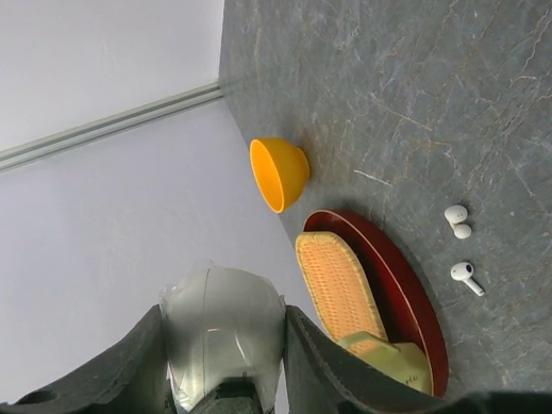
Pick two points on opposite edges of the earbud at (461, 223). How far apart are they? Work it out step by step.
Actual size ≈ 2.8 cm
Edge pixels: (452, 207), (468, 236)
Apparent size = √((468 − 452)² + (236 − 207)²) = 33 px
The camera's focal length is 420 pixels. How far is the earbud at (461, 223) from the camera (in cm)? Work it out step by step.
Distance = focal length × actual size / apparent size = 420 × 2.8 / 33 = 35.6 cm
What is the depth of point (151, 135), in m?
0.92
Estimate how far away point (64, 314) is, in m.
0.82
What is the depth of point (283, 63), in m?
0.54
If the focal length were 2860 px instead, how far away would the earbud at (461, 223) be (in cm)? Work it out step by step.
Distance = focal length × actual size / apparent size = 2860 × 2.8 / 33 = 242.7 cm
